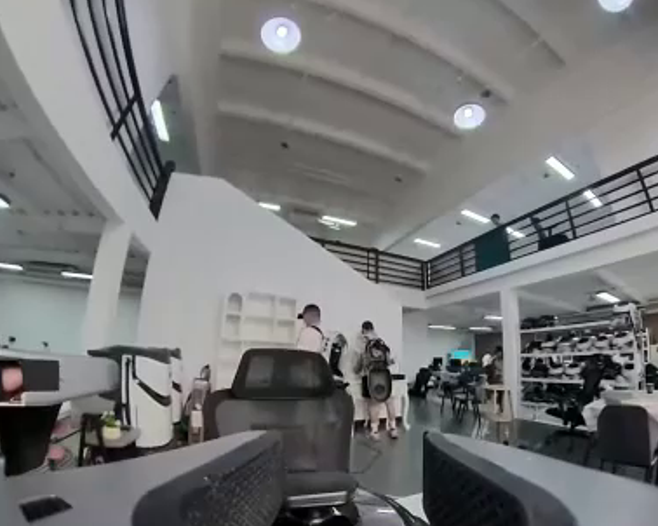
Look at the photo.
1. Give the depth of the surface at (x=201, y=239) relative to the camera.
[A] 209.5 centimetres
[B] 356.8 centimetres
B
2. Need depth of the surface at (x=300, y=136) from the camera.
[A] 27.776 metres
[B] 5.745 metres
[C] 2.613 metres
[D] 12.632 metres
B
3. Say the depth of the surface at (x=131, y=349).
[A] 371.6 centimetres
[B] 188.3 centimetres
B
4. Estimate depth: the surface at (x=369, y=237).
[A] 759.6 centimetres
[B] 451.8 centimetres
A
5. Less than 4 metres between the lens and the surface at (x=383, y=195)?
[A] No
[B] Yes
A
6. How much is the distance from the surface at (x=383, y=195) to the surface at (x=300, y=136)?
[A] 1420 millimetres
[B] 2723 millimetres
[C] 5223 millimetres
B
